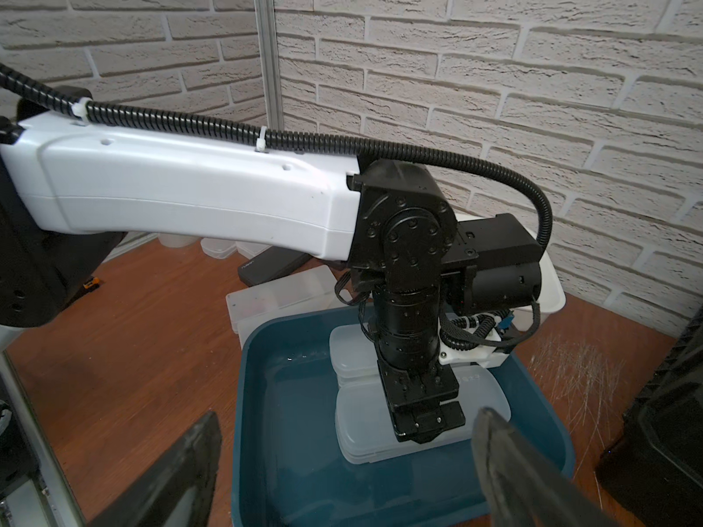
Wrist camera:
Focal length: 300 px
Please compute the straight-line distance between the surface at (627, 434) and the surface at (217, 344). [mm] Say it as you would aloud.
Five hundred twenty-four millimetres.
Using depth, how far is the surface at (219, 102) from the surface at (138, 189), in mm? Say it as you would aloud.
Seven hundred forty-six millimetres.
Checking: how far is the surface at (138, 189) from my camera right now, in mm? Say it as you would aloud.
One hundred forty-nine millimetres.
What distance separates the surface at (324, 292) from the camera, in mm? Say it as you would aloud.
Five hundred thirty-five millimetres.
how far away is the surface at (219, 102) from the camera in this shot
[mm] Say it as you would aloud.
Seven hundred sixty-one millimetres.
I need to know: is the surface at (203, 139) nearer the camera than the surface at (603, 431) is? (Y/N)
Y.
